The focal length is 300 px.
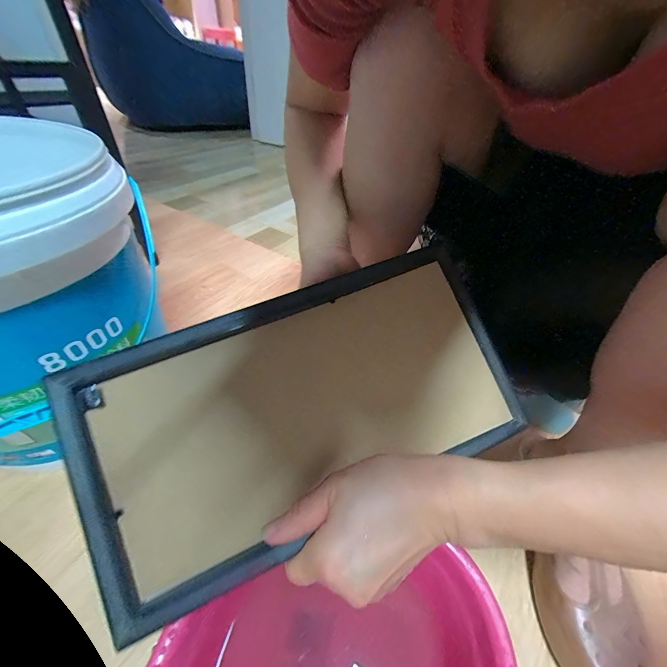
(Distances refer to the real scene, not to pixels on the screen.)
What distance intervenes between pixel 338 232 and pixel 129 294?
0.256 meters

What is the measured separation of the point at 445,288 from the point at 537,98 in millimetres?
133

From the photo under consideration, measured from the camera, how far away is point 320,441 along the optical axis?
0.762 feet

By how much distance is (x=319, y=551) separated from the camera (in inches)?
7.09

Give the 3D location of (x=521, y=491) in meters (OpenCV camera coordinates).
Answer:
(0.108, 0.091, 0.170)

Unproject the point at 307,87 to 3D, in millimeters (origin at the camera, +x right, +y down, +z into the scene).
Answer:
(-28, -265, 319)

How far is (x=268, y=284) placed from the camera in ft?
2.358

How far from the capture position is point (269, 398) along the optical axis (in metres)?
0.234

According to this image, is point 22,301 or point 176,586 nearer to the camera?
point 176,586

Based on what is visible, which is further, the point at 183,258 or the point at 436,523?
the point at 183,258

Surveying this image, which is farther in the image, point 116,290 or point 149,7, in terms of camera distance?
point 149,7

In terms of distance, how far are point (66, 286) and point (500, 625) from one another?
493 mm

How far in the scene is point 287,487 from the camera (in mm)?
221

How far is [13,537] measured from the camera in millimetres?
345

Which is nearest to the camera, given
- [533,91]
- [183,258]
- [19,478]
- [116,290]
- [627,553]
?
[627,553]

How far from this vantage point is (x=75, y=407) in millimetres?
203

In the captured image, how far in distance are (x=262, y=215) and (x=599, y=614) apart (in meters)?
1.078

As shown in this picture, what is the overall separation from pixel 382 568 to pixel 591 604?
0.306 m

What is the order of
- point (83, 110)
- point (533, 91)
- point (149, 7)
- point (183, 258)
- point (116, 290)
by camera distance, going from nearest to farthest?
1. point (533, 91)
2. point (116, 290)
3. point (83, 110)
4. point (183, 258)
5. point (149, 7)

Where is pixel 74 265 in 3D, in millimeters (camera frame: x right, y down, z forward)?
(-237, -62, 271)

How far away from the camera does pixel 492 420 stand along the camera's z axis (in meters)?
0.243

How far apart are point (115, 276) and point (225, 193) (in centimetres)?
91.3

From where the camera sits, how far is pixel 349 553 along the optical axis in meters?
0.175
